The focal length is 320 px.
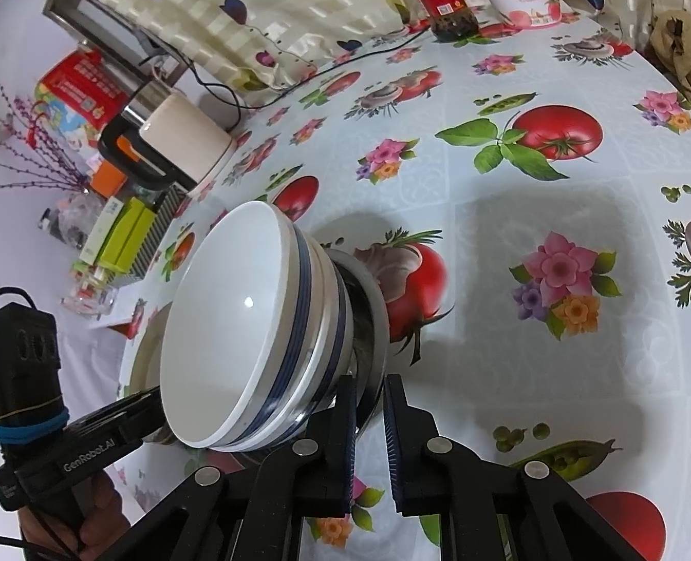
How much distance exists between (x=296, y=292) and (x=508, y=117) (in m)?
0.21

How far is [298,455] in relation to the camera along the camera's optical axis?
0.233 ft

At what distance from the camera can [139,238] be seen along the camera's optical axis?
568 millimetres

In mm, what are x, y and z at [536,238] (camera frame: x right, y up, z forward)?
(101, 24, 145)

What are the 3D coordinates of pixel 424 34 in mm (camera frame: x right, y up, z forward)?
(114, 386, 370)

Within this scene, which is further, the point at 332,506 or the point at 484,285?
the point at 484,285

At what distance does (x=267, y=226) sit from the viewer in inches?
5.65

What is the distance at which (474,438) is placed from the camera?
0.12 m

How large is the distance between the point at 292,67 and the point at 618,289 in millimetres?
633

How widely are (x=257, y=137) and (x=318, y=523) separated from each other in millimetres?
547

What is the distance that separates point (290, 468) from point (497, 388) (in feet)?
0.34

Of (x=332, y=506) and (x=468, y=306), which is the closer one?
(x=332, y=506)

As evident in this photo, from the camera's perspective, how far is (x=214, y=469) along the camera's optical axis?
64 millimetres

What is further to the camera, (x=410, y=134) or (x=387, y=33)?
(x=387, y=33)

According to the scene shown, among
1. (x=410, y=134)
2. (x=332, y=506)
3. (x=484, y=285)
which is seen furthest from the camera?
(x=410, y=134)

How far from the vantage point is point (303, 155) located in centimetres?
34.1

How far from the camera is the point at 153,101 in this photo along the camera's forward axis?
420 mm

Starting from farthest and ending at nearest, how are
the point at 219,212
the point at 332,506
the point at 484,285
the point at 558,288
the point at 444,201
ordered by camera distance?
the point at 219,212
the point at 444,201
the point at 484,285
the point at 558,288
the point at 332,506

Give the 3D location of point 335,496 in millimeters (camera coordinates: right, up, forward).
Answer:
(-3, -49, 59)

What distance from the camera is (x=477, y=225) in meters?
0.17

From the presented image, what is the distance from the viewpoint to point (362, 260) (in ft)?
0.69

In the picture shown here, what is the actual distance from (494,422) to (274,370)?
0.10 metres

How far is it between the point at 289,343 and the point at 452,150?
191mm
